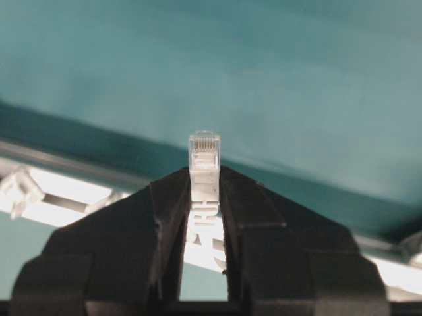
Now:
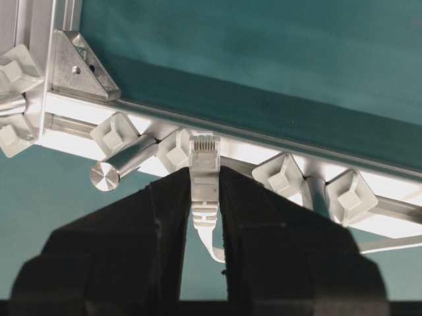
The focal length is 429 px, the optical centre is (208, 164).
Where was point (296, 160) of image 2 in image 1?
hidden
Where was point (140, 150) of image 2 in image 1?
out of view
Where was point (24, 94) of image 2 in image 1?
out of view
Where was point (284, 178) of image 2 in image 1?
hidden
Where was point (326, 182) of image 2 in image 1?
hidden
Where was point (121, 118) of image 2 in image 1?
out of view
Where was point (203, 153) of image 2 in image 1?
moved
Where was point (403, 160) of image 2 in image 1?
hidden
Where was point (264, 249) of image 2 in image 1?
on the gripper
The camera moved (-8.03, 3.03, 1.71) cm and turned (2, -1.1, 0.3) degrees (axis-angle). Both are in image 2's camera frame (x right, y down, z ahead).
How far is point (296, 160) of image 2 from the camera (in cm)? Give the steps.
Match in image 1: hidden, so can't triangulate
Estimated depth ≈ 20.3 cm
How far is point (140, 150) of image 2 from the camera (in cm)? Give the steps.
Match in image 1: out of view, so can't triangulate
Estimated depth ≈ 19.1 cm
